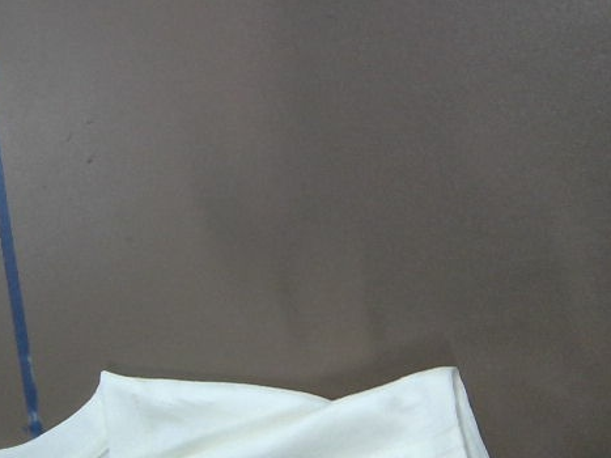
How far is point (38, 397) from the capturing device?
33.0cm

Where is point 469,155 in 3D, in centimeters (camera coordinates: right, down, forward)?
(6.1, -2.8, 22.9)

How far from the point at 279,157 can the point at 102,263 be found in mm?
116

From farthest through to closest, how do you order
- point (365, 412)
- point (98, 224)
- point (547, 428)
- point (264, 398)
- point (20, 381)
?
point (20, 381)
point (98, 224)
point (264, 398)
point (365, 412)
point (547, 428)

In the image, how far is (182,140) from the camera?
0.29 meters

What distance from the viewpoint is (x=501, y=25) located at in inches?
8.83

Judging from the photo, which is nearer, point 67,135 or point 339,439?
point 339,439

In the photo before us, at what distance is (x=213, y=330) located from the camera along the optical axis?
0.28 meters

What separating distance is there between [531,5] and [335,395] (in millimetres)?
168

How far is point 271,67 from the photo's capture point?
269 millimetres

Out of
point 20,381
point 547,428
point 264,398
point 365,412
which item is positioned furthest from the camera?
point 20,381

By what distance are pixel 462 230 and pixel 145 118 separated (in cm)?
16.7

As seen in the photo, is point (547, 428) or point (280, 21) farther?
point (280, 21)

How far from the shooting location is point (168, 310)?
0.29 m

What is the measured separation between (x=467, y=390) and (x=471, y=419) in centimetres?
1.1

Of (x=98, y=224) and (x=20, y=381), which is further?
(x=20, y=381)

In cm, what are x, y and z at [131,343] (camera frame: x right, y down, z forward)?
(-8.7, 5.7, 30.2)

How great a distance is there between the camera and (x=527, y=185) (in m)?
0.22

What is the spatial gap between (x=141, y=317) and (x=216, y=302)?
46 millimetres

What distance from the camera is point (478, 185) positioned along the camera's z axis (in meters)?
0.23

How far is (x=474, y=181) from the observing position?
228mm

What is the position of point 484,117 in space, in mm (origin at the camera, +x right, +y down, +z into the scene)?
(67, -42, 227)

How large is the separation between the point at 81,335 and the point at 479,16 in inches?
9.68
